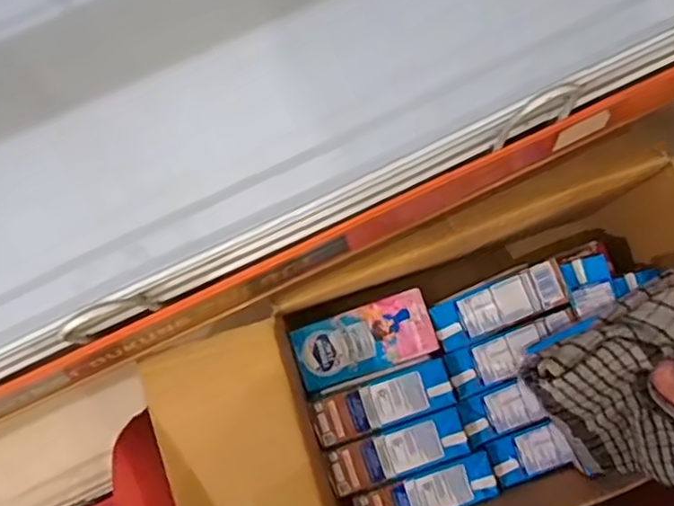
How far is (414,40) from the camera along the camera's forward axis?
37.8 centimetres

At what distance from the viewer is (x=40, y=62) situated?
0.39 meters

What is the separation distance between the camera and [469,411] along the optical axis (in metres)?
0.50

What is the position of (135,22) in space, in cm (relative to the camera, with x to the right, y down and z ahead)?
(-11.3, -13.0, 38.7)

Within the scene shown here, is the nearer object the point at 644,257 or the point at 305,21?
the point at 305,21

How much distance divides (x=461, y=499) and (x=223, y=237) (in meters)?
0.28

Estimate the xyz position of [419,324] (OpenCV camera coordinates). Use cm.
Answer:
(6.7, 5.7, 50.8)

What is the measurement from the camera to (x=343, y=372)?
19.93 inches

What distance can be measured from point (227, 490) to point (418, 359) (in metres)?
0.17

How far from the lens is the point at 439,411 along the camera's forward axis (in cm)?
49.1

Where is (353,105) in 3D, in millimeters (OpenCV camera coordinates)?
(10, -84, 379)

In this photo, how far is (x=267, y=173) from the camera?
37.1cm

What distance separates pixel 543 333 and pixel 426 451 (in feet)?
0.43

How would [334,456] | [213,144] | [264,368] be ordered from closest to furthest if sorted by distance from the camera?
[213,144] → [264,368] → [334,456]

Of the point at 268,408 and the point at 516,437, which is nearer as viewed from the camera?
the point at 268,408

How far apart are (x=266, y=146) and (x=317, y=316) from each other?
0.20m

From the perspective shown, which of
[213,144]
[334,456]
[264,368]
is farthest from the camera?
[334,456]

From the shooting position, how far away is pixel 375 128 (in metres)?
0.38

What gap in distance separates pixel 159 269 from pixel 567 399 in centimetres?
22.8

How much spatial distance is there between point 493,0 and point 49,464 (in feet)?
1.97

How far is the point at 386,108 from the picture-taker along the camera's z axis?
0.38 m

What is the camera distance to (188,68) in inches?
14.88

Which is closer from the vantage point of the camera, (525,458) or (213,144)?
(213,144)
